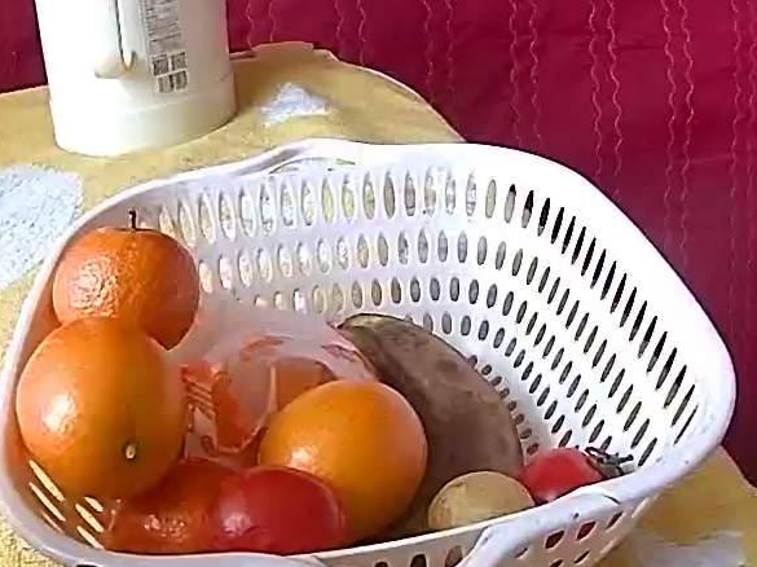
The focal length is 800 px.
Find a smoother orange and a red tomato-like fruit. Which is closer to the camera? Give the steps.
Smoother orange: at (356, 434), depth ≈ 17.7 cm
Red tomato-like fruit: at (269, 510), depth ≈ 14.7 cm
Compare the depths: 14.7 < 17.7
Closer to the camera: red tomato-like fruit
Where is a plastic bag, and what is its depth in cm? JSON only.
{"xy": [249, 359], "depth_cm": 19.2}
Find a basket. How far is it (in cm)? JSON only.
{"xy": [493, 247], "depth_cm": 27.2}
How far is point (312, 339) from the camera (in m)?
0.21
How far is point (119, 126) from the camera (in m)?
0.44
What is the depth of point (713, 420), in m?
0.16
